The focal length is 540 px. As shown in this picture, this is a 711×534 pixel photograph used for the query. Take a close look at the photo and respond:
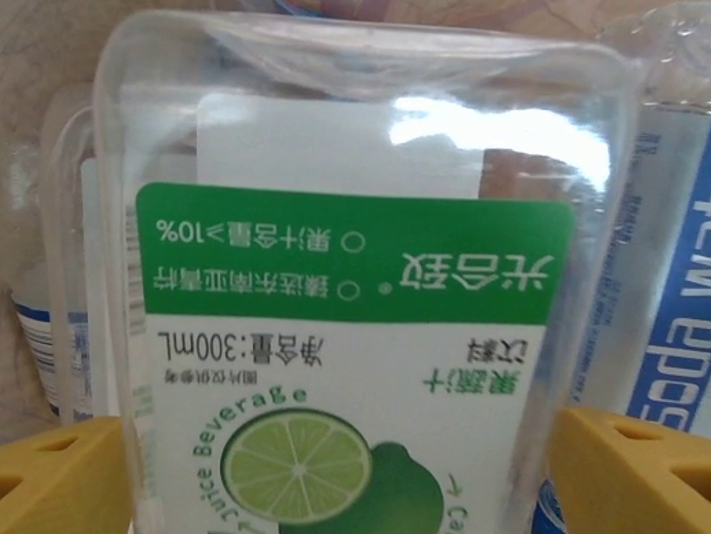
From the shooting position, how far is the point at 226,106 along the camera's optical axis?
0.202 feet

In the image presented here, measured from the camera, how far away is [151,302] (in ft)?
0.220

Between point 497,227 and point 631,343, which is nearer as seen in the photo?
point 497,227

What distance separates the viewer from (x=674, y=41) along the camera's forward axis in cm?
11.5

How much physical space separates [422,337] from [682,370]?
0.083 m

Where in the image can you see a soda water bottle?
[704,299]

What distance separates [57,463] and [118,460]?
14 mm

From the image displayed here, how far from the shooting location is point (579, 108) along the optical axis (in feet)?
0.223

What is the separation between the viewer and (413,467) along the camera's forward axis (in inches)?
3.12

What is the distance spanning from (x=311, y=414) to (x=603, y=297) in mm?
81

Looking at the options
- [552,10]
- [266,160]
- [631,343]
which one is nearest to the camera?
[266,160]

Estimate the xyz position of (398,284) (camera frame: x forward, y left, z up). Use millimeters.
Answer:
(68, -5, -2)

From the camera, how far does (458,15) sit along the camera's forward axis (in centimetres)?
19.1

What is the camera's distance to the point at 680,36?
0.115m

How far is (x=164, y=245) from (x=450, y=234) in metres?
0.035

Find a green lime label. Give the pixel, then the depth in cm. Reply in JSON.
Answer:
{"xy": [341, 326], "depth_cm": 7.0}

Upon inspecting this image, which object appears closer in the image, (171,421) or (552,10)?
(171,421)

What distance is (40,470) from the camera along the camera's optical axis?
7.1 cm

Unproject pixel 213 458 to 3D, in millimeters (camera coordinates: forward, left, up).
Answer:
(76, 20, -27)
